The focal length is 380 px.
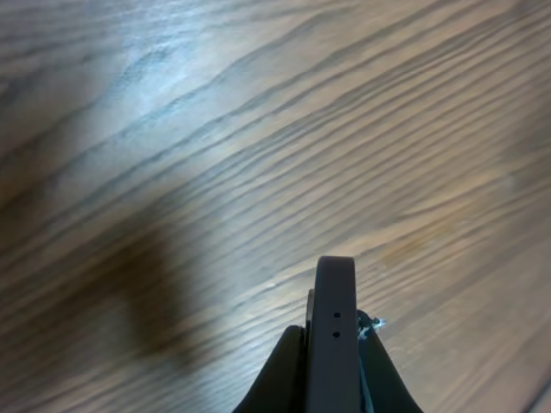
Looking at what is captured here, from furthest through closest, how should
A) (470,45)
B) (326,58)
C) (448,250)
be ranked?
1. (448,250)
2. (470,45)
3. (326,58)

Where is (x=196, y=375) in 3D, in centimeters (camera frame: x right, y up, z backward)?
(-4.0, -8.7, -20.0)

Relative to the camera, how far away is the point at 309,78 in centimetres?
18.8

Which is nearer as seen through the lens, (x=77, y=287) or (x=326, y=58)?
(x=77, y=287)

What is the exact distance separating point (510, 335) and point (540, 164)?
150mm

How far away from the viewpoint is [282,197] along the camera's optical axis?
19.6 cm

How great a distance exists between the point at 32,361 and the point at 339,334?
0.490ft

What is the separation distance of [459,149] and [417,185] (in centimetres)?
4.1

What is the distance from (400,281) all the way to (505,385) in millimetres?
192

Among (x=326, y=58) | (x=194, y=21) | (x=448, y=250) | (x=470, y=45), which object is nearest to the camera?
(x=194, y=21)

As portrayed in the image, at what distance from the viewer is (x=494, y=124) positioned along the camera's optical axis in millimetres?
247

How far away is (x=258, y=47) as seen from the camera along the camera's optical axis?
17.5cm

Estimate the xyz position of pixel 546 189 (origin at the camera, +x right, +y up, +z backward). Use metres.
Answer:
(0.219, 0.014, -0.288)

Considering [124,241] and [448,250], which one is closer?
[124,241]

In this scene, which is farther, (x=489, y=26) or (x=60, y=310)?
(x=489, y=26)

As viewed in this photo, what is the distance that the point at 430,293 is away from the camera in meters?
0.26

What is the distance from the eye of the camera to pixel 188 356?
195 millimetres

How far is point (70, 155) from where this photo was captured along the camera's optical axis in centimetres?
15.7

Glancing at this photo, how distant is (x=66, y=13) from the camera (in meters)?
0.15

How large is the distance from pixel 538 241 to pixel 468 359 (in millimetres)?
114

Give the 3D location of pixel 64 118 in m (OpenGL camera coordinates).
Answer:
(-0.080, 0.033, -0.153)

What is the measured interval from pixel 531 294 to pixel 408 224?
17.2cm

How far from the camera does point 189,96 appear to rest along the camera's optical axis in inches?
6.62
